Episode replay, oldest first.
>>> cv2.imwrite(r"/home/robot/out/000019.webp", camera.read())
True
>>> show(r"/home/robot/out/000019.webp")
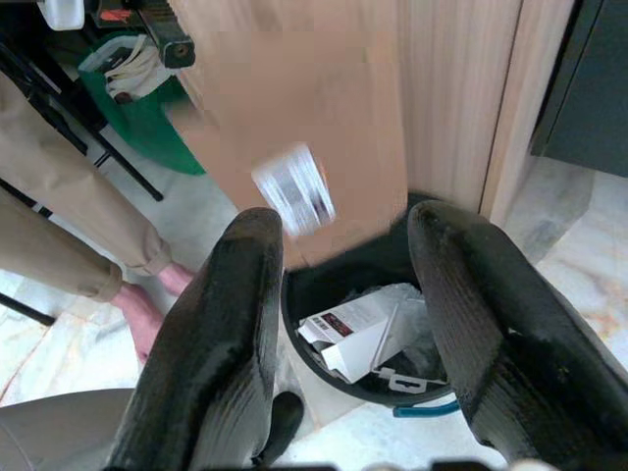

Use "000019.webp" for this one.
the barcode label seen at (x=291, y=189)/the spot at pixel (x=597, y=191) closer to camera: The barcode label seen at (x=291, y=189)
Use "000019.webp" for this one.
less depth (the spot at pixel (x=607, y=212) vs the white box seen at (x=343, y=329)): The white box seen at (x=343, y=329)
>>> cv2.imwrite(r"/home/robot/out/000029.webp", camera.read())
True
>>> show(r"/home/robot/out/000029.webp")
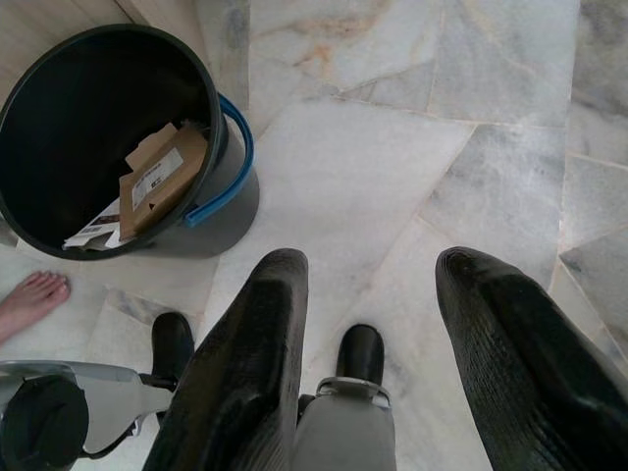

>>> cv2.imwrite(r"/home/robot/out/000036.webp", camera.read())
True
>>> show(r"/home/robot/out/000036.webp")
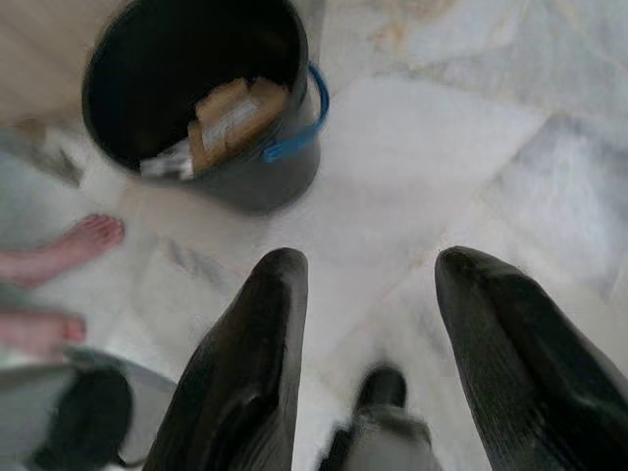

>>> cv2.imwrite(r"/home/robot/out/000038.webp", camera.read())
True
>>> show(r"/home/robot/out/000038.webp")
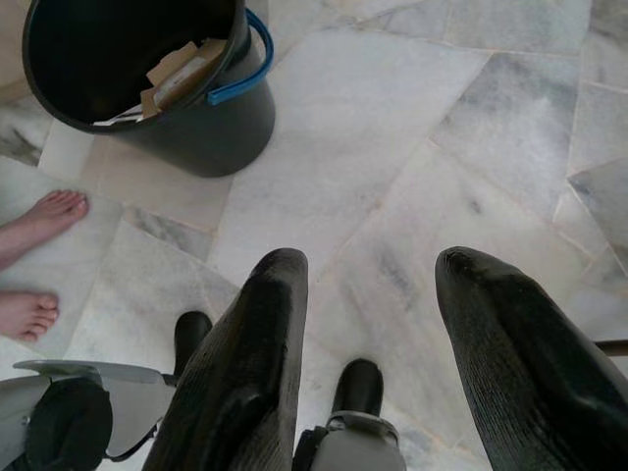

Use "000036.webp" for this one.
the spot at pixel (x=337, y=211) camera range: 27.1 inches
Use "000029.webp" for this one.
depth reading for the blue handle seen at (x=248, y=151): 20.6 inches
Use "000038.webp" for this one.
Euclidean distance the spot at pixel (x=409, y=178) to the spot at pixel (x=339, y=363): 12.9 inches
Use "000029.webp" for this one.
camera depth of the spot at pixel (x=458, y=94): 27.1 inches
